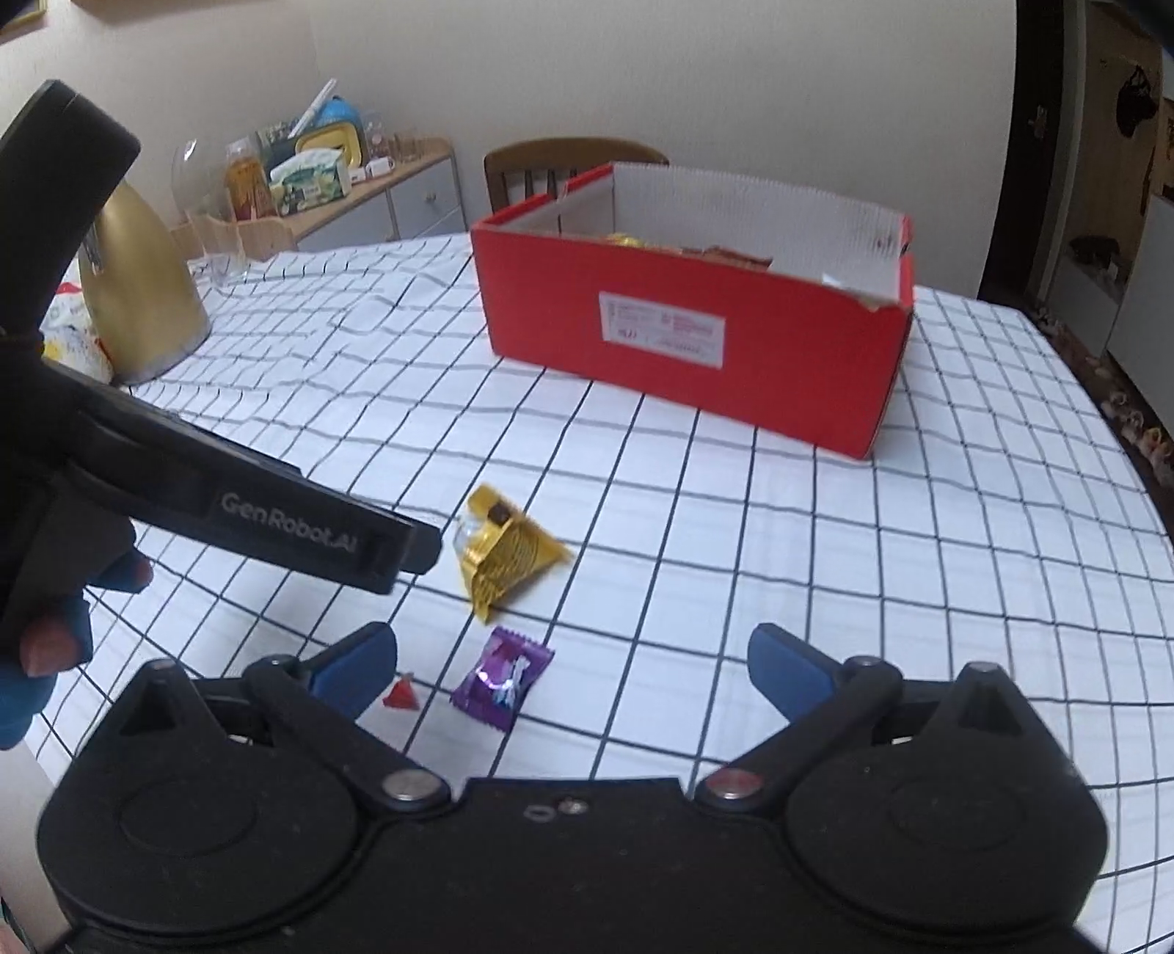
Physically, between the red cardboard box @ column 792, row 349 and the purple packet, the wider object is the red cardboard box.
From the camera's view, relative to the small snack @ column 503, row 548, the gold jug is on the left.
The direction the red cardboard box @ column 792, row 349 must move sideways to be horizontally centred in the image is left.
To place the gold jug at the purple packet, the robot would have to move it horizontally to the right in the image.
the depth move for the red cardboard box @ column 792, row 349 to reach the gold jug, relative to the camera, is farther
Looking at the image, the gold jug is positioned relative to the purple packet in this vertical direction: up.
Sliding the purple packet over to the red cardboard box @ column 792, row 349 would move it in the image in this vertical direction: up.
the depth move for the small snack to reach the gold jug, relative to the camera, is farther
